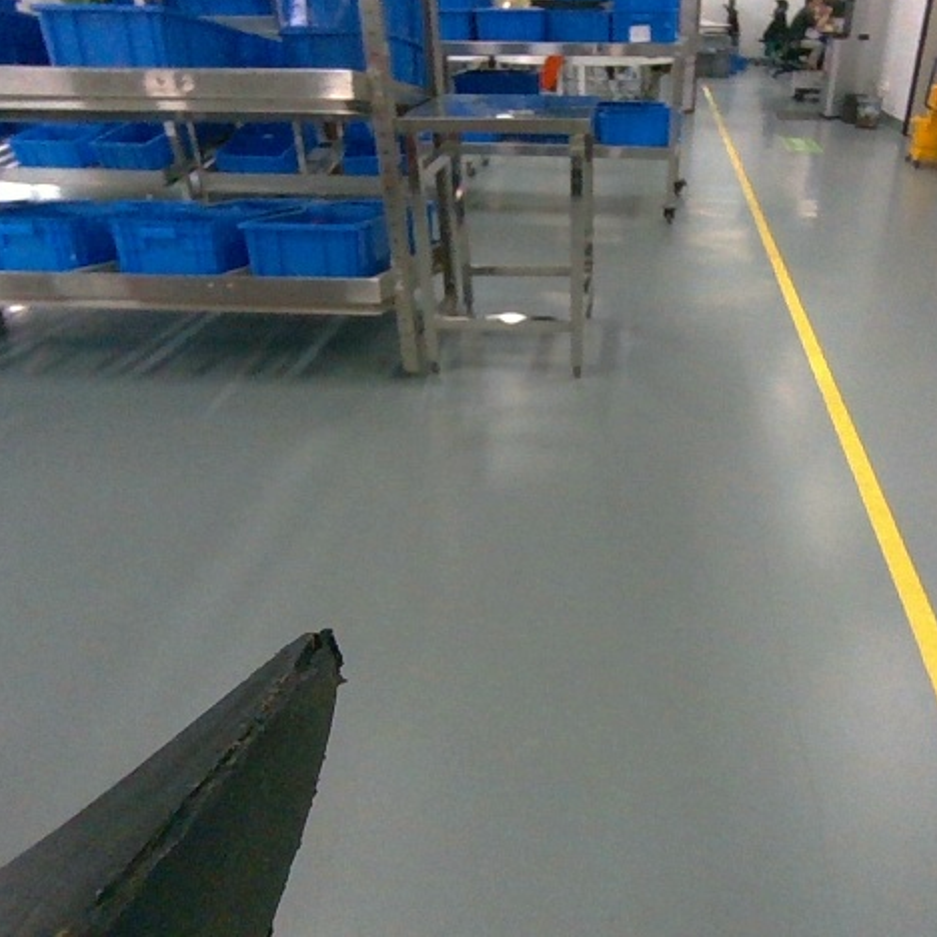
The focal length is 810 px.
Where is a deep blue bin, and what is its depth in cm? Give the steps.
Pixel: (331, 237)
Edge pixels: (247, 240), (387, 240)
Apparent size = 387 − 247 = 140 px
True size ≈ 39.3 cm
Depth = focal length × true size ÷ apparent size = 810 × 39.3 ÷ 140 = 227.4 cm
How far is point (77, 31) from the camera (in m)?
2.08
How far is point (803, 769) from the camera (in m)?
1.29
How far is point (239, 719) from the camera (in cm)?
8.0
